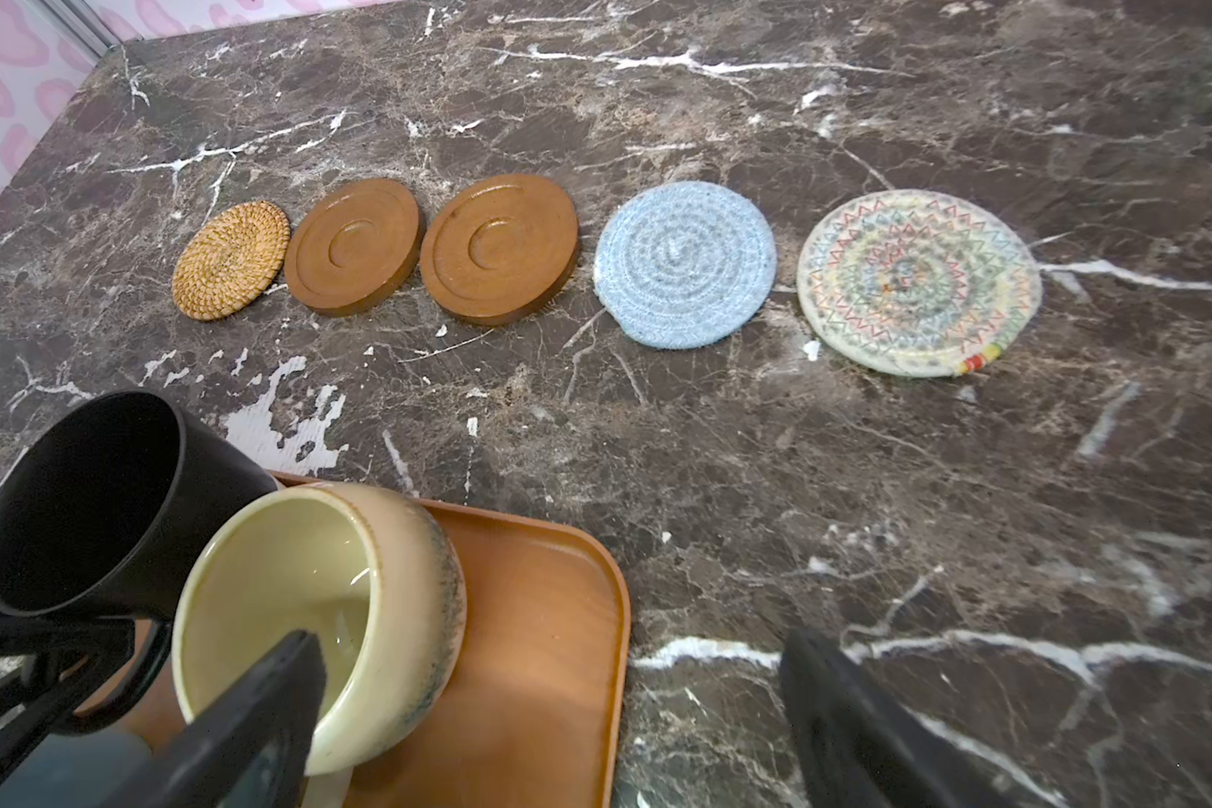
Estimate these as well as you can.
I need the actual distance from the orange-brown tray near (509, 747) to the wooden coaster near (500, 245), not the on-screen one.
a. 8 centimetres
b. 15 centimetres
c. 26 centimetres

c

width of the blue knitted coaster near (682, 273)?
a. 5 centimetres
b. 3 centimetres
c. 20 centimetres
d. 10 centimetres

d

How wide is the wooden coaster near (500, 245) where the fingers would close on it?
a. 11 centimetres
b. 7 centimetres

a

